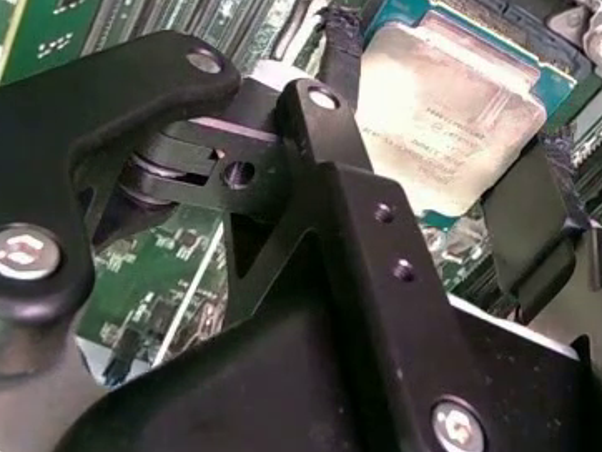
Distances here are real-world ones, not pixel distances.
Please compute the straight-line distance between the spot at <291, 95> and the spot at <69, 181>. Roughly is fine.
~0.04 metres
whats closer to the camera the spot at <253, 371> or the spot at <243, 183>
The spot at <253, 371>
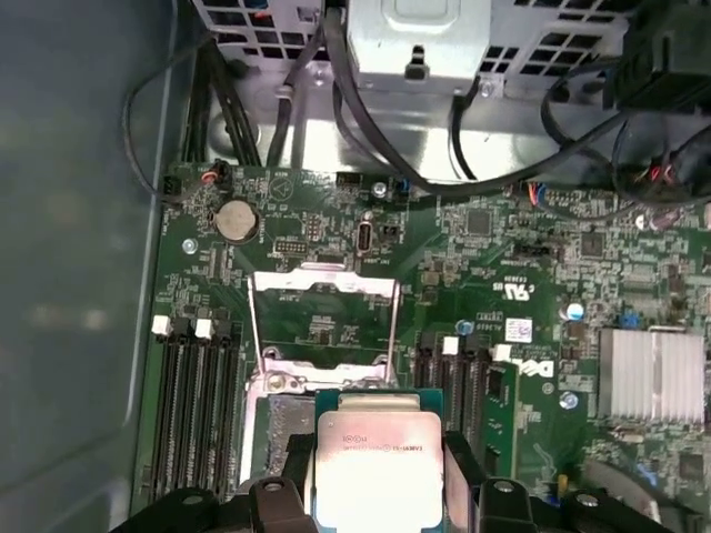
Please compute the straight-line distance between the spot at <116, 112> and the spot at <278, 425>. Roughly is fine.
~0.16 metres
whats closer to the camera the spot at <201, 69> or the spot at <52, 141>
The spot at <52, 141>
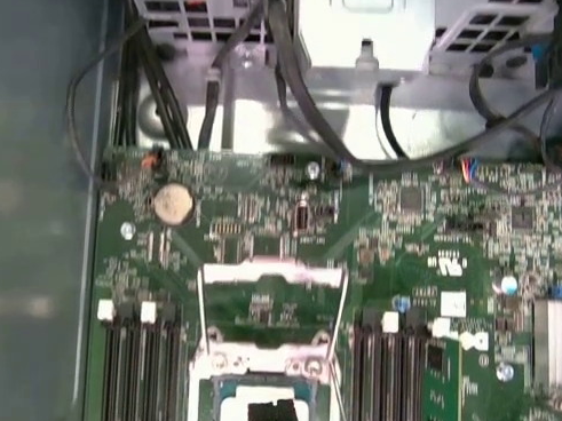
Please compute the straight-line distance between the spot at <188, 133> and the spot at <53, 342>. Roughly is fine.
~0.13 metres
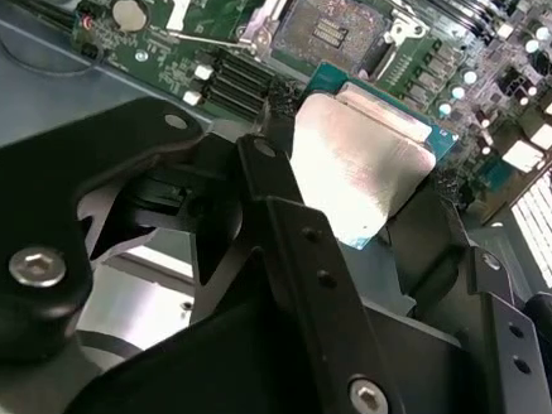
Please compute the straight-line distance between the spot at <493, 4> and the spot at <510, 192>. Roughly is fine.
~0.13 metres
